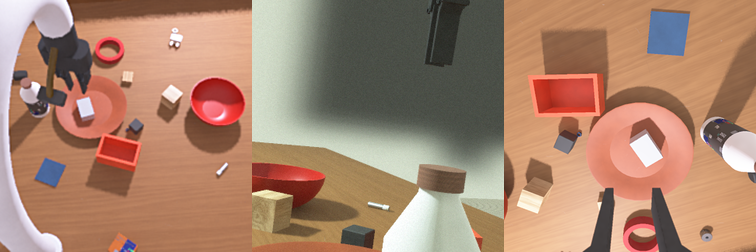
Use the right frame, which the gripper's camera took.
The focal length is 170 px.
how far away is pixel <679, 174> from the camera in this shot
38.8 centimeters.
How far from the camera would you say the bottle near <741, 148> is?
25.2 centimeters.
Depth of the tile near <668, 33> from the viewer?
32.1 centimeters.
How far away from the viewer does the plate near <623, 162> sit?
39.8 centimeters.
